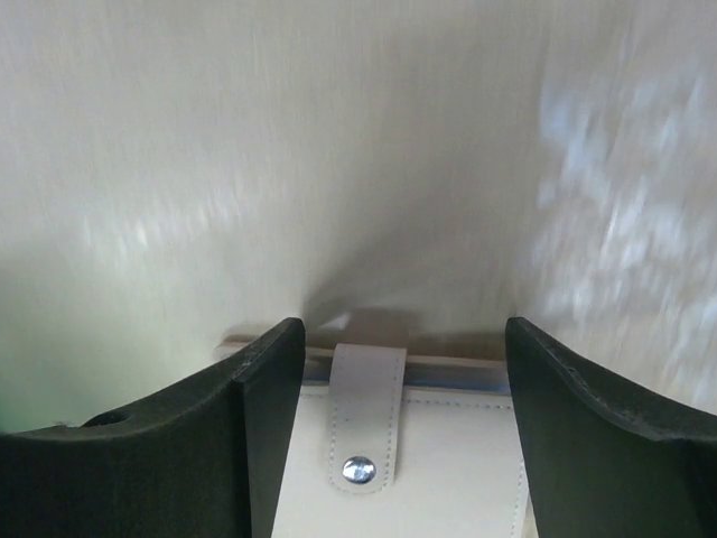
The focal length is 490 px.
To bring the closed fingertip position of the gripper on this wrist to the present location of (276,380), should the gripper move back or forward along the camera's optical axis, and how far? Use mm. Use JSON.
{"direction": "back", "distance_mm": 31}

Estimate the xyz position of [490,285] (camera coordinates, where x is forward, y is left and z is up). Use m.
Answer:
(0.144, -0.040, -0.005)

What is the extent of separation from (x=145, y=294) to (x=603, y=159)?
14.3 cm

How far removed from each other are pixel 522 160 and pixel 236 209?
8.2cm

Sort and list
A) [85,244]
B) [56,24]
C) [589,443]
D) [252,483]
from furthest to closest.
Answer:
1. [85,244]
2. [56,24]
3. [252,483]
4. [589,443]

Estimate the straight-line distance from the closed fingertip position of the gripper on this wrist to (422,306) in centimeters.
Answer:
0.9

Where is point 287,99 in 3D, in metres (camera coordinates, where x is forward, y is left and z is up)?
(0.131, 0.018, 0.045)

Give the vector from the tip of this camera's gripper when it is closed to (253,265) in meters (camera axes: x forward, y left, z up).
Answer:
(0.003, 0.046, 0.019)

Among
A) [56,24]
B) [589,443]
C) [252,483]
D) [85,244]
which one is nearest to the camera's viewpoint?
[589,443]

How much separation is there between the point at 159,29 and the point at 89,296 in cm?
8.6

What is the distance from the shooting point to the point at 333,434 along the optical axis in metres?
0.146

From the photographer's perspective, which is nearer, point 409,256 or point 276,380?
point 276,380

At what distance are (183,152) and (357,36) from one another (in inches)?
2.28

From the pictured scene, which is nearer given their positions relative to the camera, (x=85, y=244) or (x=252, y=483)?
(x=252, y=483)

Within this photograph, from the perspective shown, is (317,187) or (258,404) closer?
(258,404)

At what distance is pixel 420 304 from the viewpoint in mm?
150

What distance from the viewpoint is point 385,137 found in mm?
131

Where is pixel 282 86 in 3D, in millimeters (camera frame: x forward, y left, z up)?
(130, 19, 48)

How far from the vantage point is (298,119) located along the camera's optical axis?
13.3cm

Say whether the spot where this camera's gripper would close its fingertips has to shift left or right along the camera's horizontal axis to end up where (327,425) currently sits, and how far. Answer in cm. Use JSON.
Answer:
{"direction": "left", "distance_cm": 2.3}

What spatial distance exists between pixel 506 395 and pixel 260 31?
121mm

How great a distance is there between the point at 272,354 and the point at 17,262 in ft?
0.333

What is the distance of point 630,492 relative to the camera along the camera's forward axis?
6.2 centimetres

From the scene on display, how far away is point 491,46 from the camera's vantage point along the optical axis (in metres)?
0.119

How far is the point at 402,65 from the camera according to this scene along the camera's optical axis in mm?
124

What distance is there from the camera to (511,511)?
0.485ft

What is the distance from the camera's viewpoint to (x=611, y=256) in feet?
0.443
